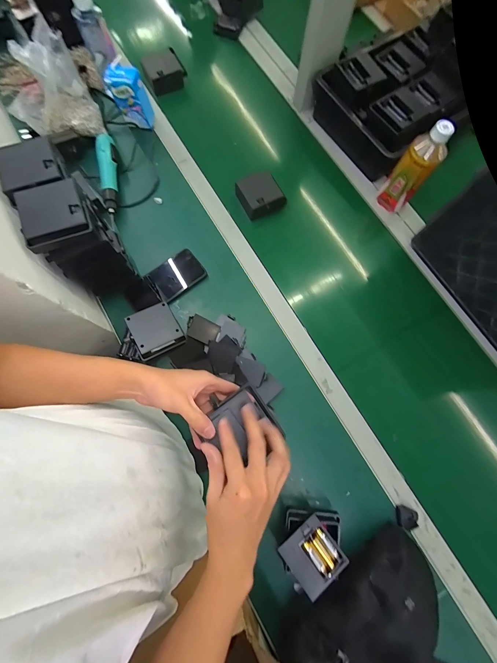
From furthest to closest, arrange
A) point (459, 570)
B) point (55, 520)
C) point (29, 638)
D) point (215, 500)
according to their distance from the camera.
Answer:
1. point (459, 570)
2. point (215, 500)
3. point (55, 520)
4. point (29, 638)

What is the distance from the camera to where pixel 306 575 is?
1.410ft

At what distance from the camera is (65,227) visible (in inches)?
15.83

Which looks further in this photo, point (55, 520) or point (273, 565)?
point (273, 565)

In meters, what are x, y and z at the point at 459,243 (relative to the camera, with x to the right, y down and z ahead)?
(0.402, -0.167, 0.532)

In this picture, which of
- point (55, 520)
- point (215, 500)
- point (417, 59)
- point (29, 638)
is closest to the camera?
point (29, 638)

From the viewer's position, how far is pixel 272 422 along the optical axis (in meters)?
0.342

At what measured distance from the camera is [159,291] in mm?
583

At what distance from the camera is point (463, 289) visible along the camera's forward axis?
0.566 metres

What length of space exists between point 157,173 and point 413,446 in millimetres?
1438

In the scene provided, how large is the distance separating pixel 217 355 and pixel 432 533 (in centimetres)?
50.6

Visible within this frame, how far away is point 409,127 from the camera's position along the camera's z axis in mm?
570

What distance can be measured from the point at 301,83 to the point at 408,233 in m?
0.449

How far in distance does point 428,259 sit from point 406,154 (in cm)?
21.6

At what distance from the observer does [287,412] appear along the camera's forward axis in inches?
23.37

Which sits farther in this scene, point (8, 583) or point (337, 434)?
point (337, 434)

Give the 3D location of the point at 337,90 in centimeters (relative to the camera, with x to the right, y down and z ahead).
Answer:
(19.6, -53.4, 61.8)

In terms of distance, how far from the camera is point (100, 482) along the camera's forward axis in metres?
0.263

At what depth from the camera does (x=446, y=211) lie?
0.516 m

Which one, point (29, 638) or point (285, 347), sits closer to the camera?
point (29, 638)

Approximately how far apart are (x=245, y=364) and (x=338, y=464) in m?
0.252

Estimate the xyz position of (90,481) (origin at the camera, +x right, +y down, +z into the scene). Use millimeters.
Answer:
(-144, 137, 255)
